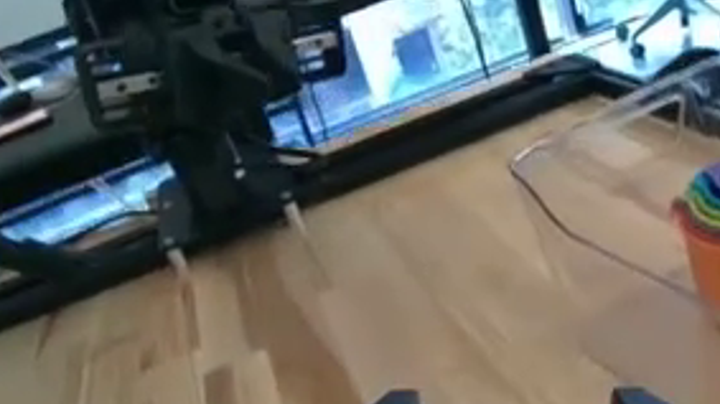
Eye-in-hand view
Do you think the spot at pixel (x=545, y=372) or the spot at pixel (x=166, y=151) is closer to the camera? Weighing the spot at pixel (x=545, y=372) against the spot at pixel (x=166, y=151) for camera distance, the nearer is the spot at pixel (x=545, y=372).
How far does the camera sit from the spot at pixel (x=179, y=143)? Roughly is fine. The z-distance from the camera to the spot at pixel (x=179, y=143) is 0.73 m.
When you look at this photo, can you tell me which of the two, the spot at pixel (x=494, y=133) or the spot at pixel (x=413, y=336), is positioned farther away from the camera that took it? Checking the spot at pixel (x=494, y=133) against the spot at pixel (x=413, y=336), the farther from the camera turns out to be the spot at pixel (x=494, y=133).
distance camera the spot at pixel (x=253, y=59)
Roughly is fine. The estimated depth of the spot at pixel (x=253, y=59) from the camera is 0.57 m.
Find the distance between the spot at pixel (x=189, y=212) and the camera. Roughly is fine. From where the picture was taken, the spot at pixel (x=189, y=212) is about 0.77 m away.
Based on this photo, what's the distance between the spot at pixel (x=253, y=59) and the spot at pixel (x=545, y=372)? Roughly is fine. Going straight from the spot at pixel (x=253, y=59) to the spot at pixel (x=545, y=372) covers 0.29 m.
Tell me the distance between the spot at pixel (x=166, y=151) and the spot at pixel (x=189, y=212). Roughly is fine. The spot at pixel (x=189, y=212) lies at a distance from the spot at pixel (x=166, y=151) of about 0.07 m.
